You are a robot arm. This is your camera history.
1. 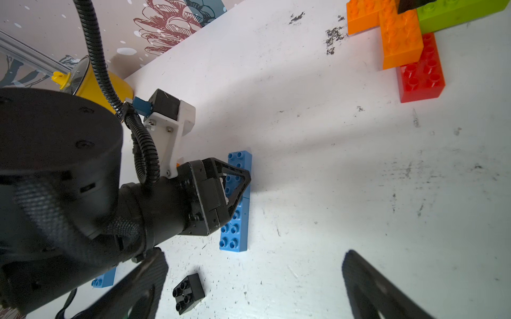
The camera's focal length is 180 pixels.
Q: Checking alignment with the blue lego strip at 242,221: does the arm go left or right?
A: left
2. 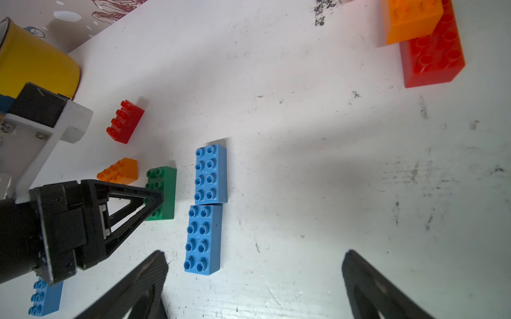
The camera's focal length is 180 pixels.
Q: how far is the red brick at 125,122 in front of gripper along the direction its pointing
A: approx. 22.7 cm
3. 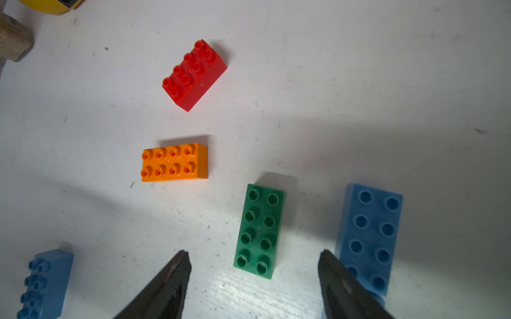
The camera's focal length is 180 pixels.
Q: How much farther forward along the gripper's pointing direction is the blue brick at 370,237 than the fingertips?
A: approx. 2.6 cm
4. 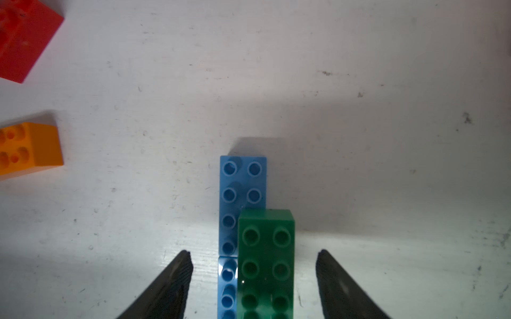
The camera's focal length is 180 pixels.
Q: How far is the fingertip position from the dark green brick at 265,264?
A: approx. 0.7 cm
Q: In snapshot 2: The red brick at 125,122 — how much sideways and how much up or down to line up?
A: left 21.6 cm; up 0.4 cm
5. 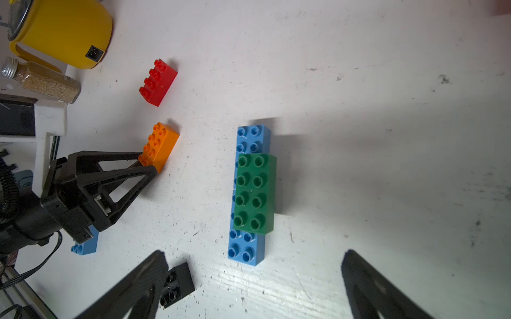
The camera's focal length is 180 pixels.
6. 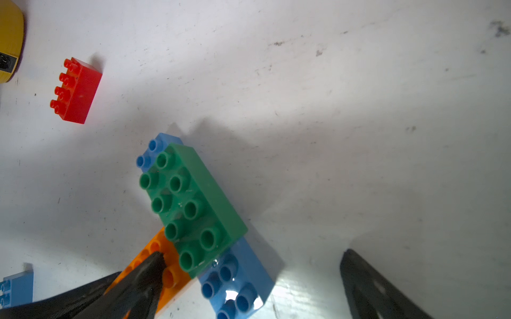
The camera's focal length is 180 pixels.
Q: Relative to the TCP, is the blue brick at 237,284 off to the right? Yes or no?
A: no
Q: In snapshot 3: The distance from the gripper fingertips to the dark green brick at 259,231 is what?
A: approx. 5.0 cm
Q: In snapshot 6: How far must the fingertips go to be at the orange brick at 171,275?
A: approx. 4.5 cm
